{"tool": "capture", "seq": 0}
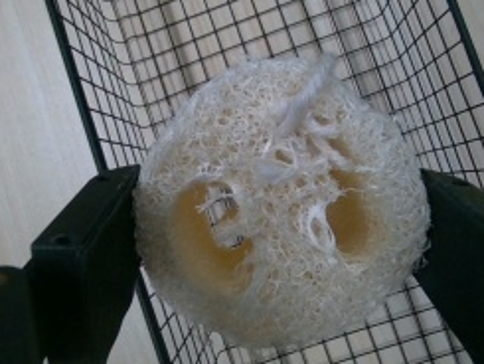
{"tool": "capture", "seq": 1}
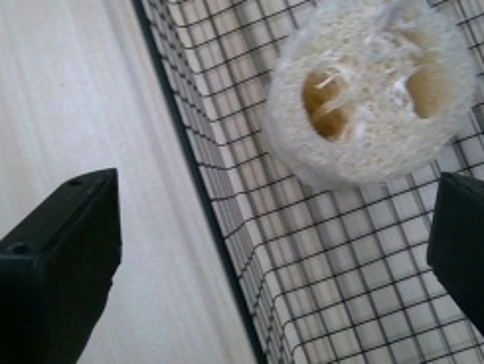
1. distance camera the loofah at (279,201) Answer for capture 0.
Approx. 7.9 cm
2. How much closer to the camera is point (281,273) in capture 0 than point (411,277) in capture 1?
13.0 cm
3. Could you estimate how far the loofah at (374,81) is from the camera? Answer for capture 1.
Approx. 13.3 cm
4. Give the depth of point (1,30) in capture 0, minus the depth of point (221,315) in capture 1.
3.3 cm
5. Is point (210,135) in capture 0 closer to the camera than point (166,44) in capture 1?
Yes
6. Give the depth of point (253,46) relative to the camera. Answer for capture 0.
Approx. 23.9 cm
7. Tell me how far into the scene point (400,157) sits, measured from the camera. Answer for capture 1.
Approx. 13.6 cm
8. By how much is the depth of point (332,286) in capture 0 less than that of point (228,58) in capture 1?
13.8 cm
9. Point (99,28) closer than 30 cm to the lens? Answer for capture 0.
Yes
